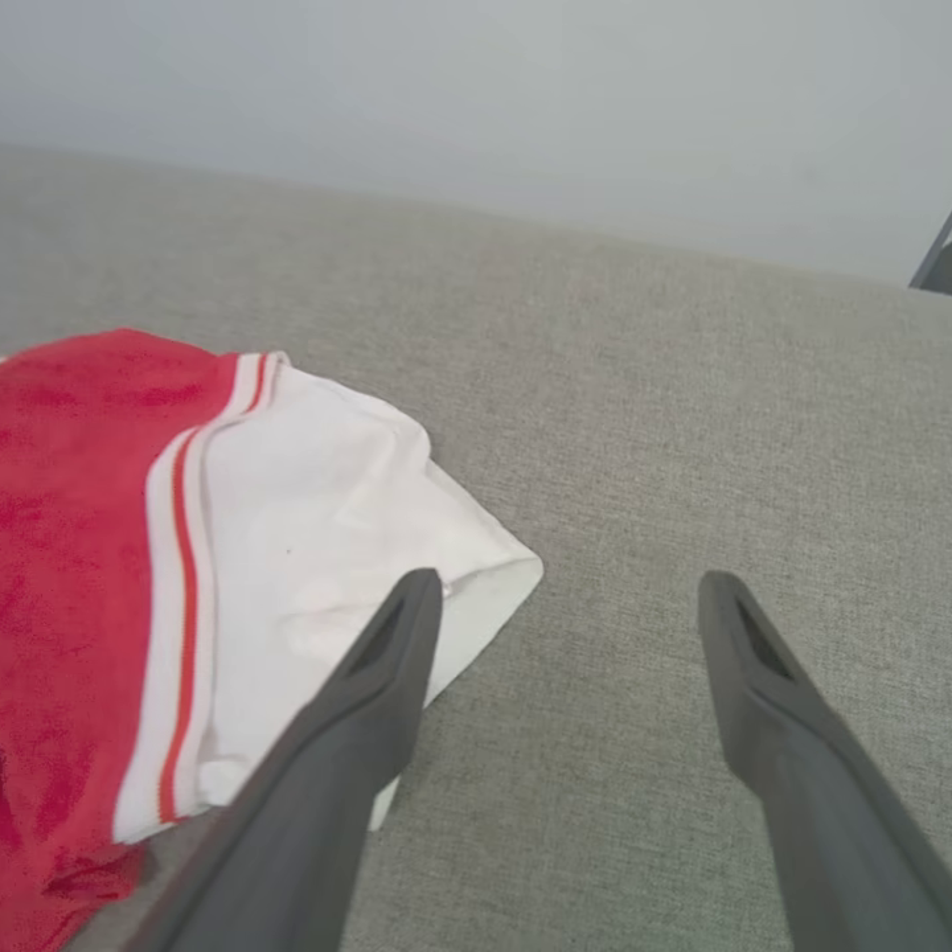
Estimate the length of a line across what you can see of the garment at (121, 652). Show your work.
Physical size: about 17.3 cm
Edges: (113, 894), (132, 331)
Size in pixels = sqrt((132 - 113)^2 + (894 - 331)^2) = 563 px
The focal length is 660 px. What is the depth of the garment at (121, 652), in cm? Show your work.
Distance from the camera = focal length * physical size / size in pixels = 660 * 17.3 / 563 = 20.3 cm
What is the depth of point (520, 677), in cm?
19.4
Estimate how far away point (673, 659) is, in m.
0.200
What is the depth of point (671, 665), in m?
0.199
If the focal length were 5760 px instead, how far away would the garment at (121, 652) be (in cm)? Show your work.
Distance from the camera = focal length * physical size / size in pixels = 5760 * 17.3 / 563 = 177.0 cm
